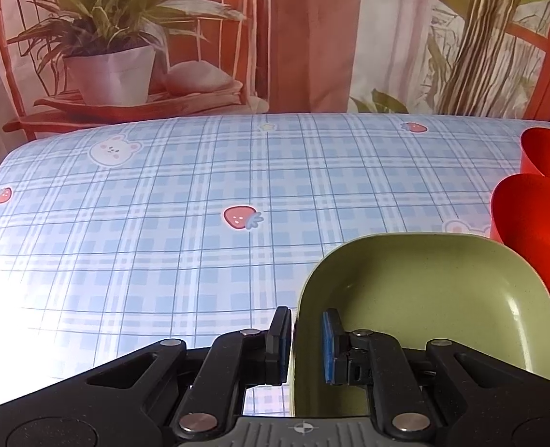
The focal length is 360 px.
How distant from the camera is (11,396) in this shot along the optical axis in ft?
0.545

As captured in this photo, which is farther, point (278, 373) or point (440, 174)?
point (440, 174)

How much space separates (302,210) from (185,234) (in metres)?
0.087

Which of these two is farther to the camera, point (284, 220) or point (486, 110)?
point (486, 110)

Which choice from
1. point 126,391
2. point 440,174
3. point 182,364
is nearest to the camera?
point 126,391

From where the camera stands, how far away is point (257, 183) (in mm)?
290

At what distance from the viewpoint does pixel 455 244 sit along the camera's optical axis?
0.193 m

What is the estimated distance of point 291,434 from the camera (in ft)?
0.184

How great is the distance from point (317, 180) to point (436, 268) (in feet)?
0.421

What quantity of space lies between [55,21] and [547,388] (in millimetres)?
538

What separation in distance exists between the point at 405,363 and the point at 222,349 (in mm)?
46

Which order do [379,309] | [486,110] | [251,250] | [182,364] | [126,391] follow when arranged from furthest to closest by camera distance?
[486,110] > [251,250] > [379,309] > [182,364] > [126,391]

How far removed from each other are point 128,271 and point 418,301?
186mm

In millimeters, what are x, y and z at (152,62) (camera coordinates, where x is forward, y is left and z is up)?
(406, 156, 200)

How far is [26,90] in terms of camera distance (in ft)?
1.398

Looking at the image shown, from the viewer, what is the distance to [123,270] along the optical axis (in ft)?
0.764

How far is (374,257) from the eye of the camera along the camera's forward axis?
0.199 metres

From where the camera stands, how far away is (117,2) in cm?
34.0

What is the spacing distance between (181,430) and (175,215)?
8.78 inches

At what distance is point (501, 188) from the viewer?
0.704ft

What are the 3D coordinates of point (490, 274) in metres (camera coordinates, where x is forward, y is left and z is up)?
(0.188, -0.127, -0.030)

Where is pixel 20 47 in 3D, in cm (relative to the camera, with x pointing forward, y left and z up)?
(36.7, 36.0, 24.3)

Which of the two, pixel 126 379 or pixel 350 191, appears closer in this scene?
pixel 126 379
